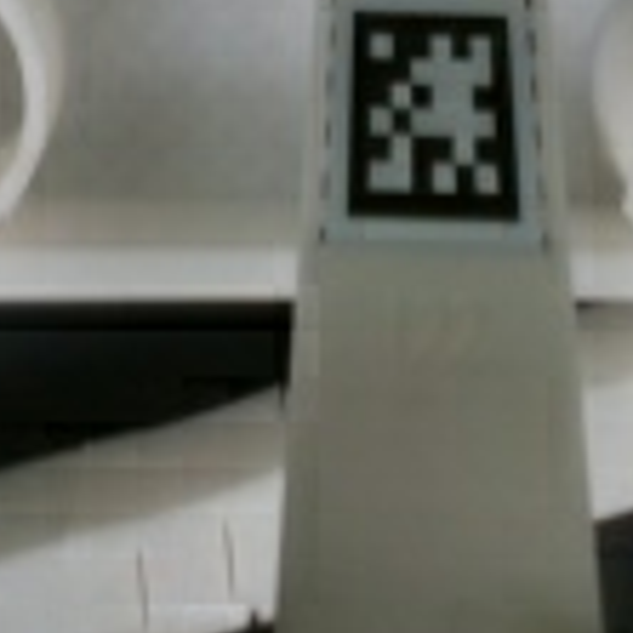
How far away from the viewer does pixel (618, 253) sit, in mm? Its depth is about 218 mm.
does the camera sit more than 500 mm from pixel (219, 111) no
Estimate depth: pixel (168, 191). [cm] It's roughly 22.4 cm from the lens.
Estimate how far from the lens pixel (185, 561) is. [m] It's roughly 0.213 m from the lens.
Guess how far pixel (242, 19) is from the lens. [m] The camera is 0.218 m from pixel (242, 19).
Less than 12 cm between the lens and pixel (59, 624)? no
